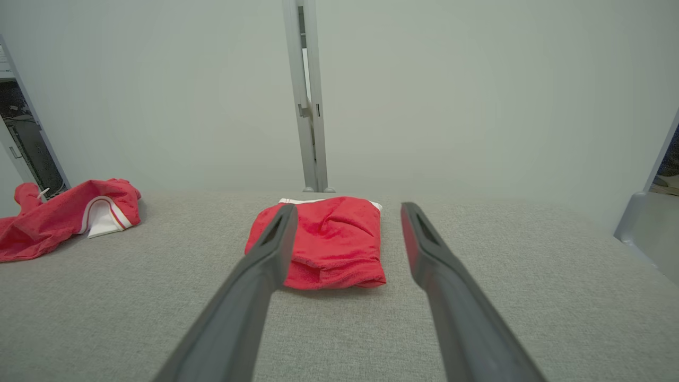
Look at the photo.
**Give the depth of the spot at pixel column 469, row 220 relative to the camera. I need it in mm. No need to be exact.**
403 millimeters

**Between the spot at pixel column 633, row 228 and the spot at pixel column 601, row 100, which is further from where the shot was taken?**
The spot at pixel column 633, row 228

**Find the distance between the spot at pixel column 382, row 71 and the camera. I need it in mm. No need to be exact.**
695 millimeters

**Measure the spot at pixel column 517, row 156 to the spot at pixel column 469, row 236, straight line. I need it in mm. No need to be exact.**
522 millimeters

